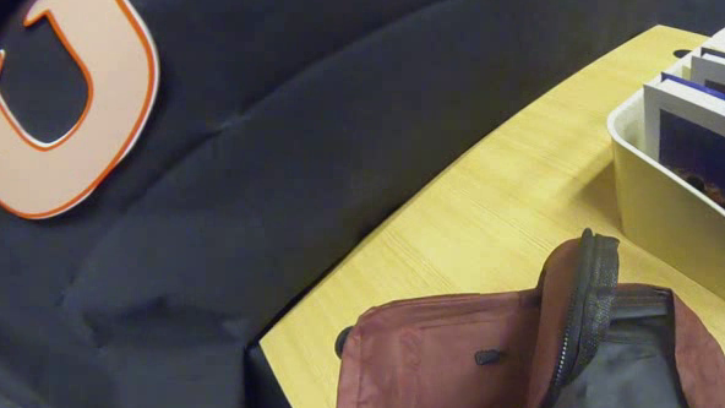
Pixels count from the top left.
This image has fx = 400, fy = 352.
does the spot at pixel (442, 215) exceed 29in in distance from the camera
No
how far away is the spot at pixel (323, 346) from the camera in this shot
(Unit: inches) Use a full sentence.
The distance from the camera to the spot at pixel (323, 346) comes out to 21.7in.
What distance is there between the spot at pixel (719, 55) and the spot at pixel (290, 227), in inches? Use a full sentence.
Measured in 3D, the distance from the spot at pixel (719, 55) to the spot at pixel (290, 227) is 21.5in.
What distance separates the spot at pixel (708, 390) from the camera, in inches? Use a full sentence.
The z-distance from the camera to the spot at pixel (708, 390) is 8.5in.
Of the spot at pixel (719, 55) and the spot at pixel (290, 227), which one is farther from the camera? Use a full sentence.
Of the spot at pixel (290, 227) and the spot at pixel (719, 55), the one farther from the camera is the spot at pixel (290, 227).
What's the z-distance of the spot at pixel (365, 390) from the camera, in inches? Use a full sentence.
The camera is separated from the spot at pixel (365, 390) by 13.9in.
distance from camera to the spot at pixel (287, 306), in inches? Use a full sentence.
The scene depth at the spot at pixel (287, 306) is 24.8in.
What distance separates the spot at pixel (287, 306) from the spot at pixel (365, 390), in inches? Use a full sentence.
The distance separating the spot at pixel (287, 306) and the spot at pixel (365, 390) is roughly 12.0in.
